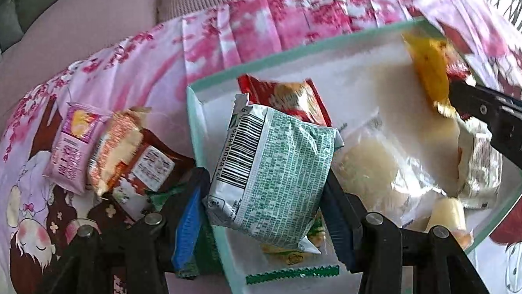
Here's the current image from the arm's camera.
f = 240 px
Interpolating halfway from the green-and-white snack packet seen at (269, 177) toward the pink packet seen at (83, 124), is the new point to the left or right of where you started? left
Which one, the pink packet seen at (83, 124) or the green-and-white snack packet seen at (269, 177), is not the rightmost of the two? the pink packet
Suppose the pink packet seen at (83, 124) and the green-and-white snack packet seen at (269, 177) were shifted, keeping their distances from the camera, so it looked straight through both. Which would be in front, the green-and-white snack packet seen at (269, 177) or the pink packet seen at (83, 124)? the green-and-white snack packet
Would it be correct to say the green-and-white snack packet seen at (269, 177) sits farther from the lens than the pink packet seen at (83, 124)? no
